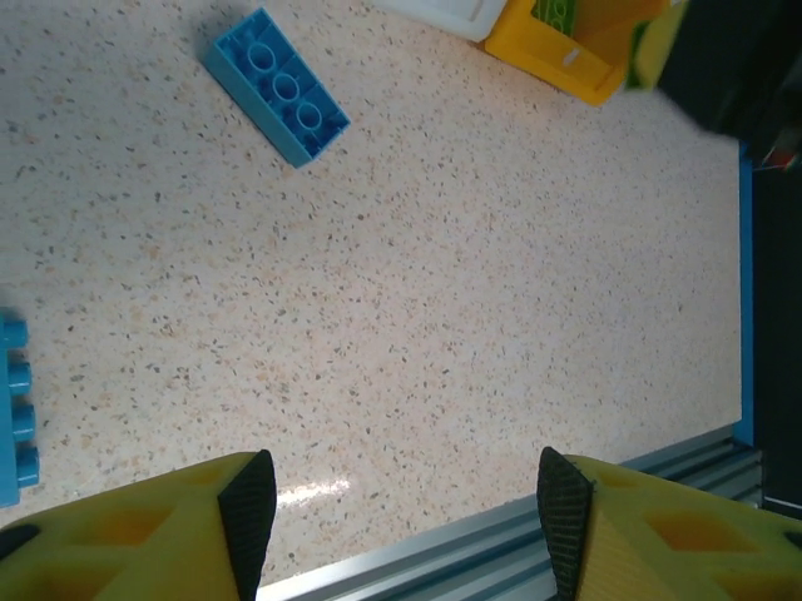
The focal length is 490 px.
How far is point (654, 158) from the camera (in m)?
0.470
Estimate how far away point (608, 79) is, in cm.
34.8
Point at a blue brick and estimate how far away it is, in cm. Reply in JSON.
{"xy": [252, 59], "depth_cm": 22.4}
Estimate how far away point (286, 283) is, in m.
0.247
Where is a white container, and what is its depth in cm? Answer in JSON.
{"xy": [469, 19], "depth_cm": 27.7}
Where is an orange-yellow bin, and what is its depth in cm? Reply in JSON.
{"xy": [585, 63], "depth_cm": 33.3}
